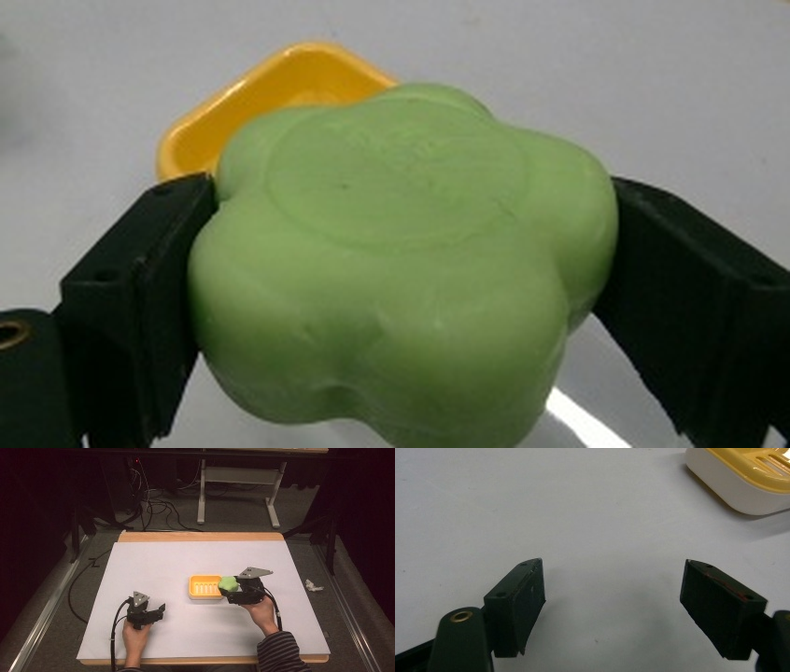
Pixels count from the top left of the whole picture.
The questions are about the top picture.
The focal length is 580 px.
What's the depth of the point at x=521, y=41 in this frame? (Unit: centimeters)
Close to 30.0 centimeters.
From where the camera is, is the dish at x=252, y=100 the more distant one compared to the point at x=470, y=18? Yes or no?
No.
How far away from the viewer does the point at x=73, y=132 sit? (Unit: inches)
Maybe 10.2 inches.
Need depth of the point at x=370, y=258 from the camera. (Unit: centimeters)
6.5 centimeters or so.
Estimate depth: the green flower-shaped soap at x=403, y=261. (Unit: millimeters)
About 65 millimeters.
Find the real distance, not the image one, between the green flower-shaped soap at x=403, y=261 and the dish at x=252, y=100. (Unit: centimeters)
approx 18.7 centimeters
